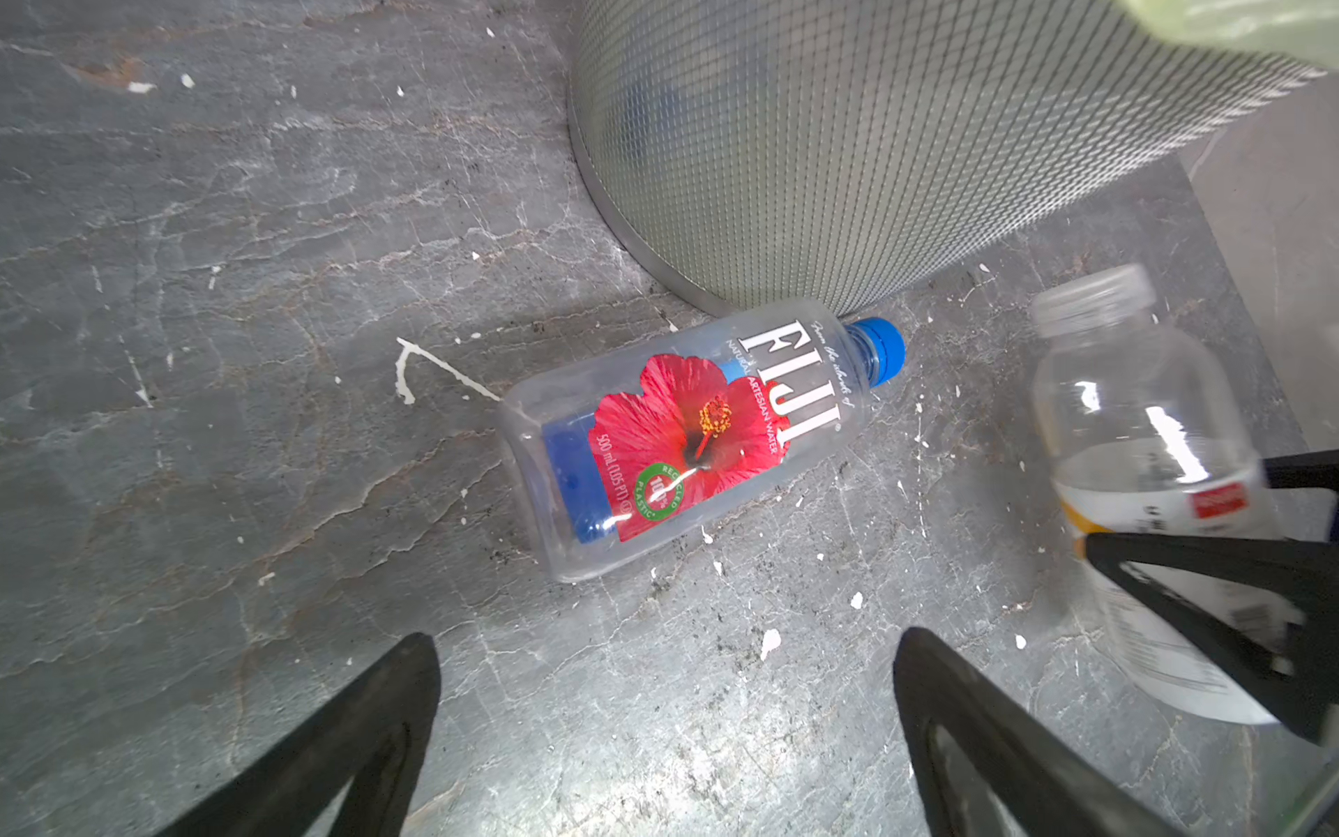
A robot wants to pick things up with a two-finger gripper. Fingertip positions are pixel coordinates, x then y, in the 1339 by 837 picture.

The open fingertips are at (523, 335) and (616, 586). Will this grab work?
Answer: No

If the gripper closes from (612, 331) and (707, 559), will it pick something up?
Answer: Yes

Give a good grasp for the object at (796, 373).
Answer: [[615, 331], [738, 538]]

